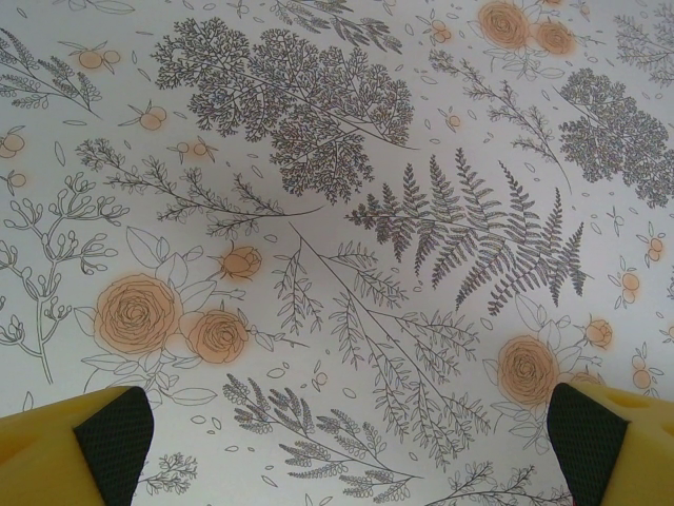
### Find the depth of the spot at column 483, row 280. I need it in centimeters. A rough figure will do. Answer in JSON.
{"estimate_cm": 24}

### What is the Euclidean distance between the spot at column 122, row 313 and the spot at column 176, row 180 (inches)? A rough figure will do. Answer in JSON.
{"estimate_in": 3}

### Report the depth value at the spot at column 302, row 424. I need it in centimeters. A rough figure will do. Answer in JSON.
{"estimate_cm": 21}

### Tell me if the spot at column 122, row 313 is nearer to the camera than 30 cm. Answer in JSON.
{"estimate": true}

